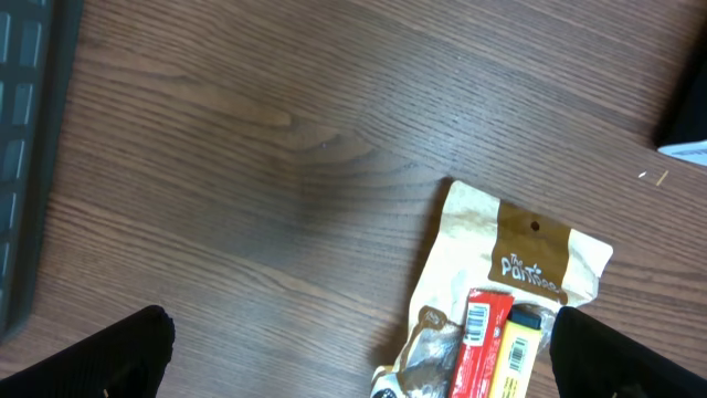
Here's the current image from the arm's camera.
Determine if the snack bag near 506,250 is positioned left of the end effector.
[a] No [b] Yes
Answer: [a]
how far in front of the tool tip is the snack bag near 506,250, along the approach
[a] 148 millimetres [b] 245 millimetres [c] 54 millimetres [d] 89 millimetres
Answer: [a]
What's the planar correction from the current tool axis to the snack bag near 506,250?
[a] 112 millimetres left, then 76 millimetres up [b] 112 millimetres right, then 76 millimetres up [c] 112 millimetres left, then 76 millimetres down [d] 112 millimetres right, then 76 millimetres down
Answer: [d]
